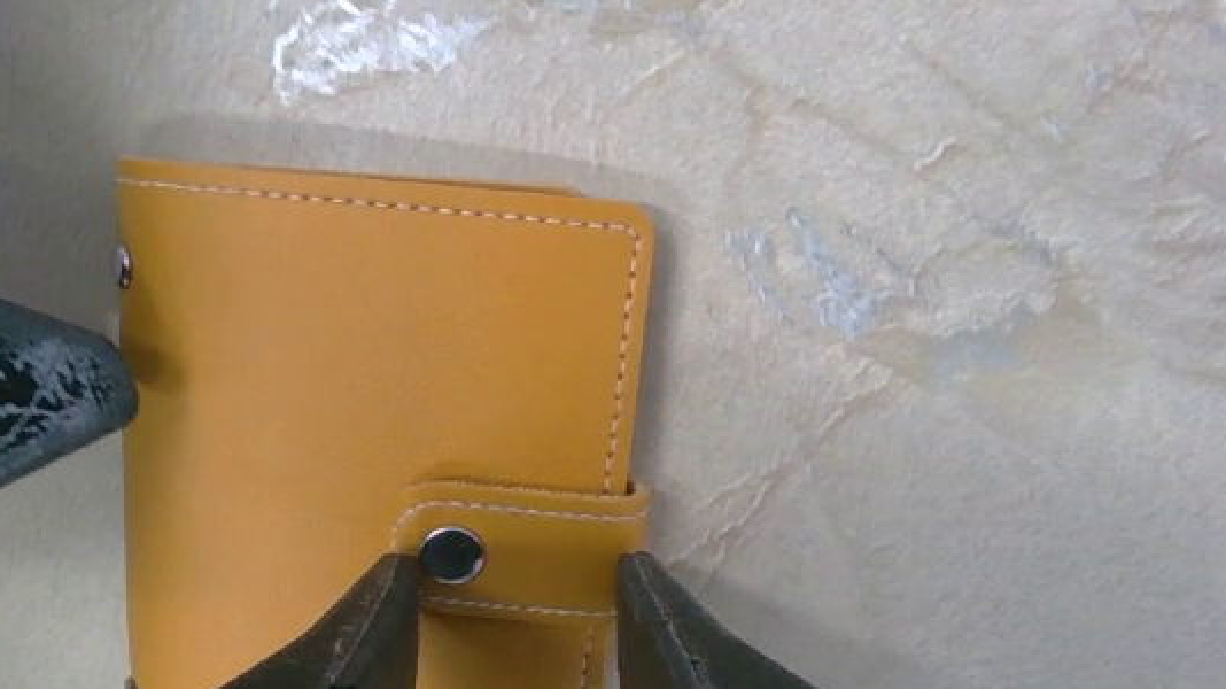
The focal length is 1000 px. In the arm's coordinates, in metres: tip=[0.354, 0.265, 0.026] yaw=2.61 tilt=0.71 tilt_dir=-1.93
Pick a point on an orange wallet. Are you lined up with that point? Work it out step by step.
Orange wallet: at (382, 327)
Going straight down, the gripper lands at: (519, 566)
Gap right in the image ≈ -0.020 m
Gap up in the image ≈ 0.036 m
Image right, in the arm's axes = (cos(yaw), sin(yaw)) = (cos(2.61), sin(2.61)) = (-0.862, 0.507)
Image up, in the arm's axes = (-sin(yaw), cos(yaw)) = (-0.507, -0.862)
Move = gap right · image right + gap up · image up = -0.020 · (-0.862, 0.507) + 0.036 · (-0.507, -0.862) = (-0.001, -0.041) m
Goal = tip + move = (0.354, 0.265) + (-0.001, -0.041) = (0.353, 0.224) m
Distance to move = √((-0.001)² + (-0.041)²) = 0.041 m
Lined up (within 0.02 m)? 0.041 ≥ 0.02, so no
